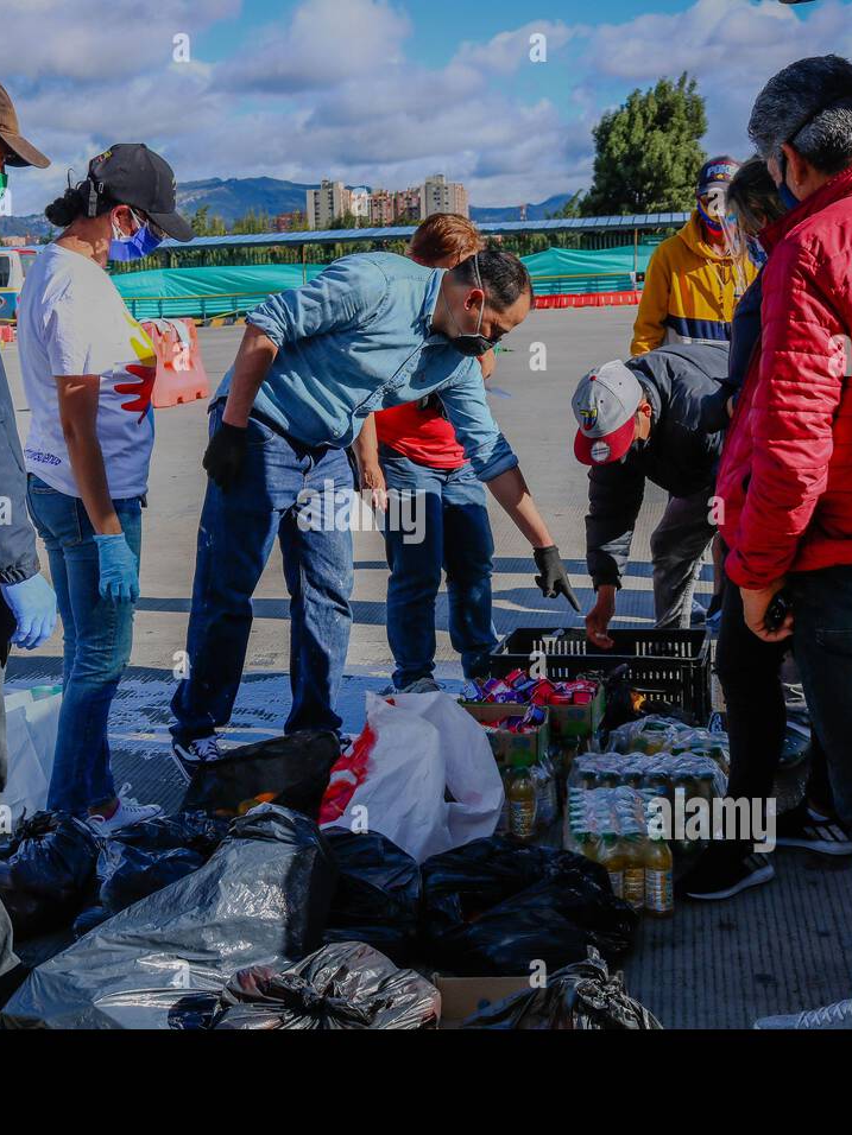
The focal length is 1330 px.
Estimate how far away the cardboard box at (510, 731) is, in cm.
404.7
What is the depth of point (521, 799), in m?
4.000
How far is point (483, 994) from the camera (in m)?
2.812
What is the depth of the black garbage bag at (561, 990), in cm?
252.9
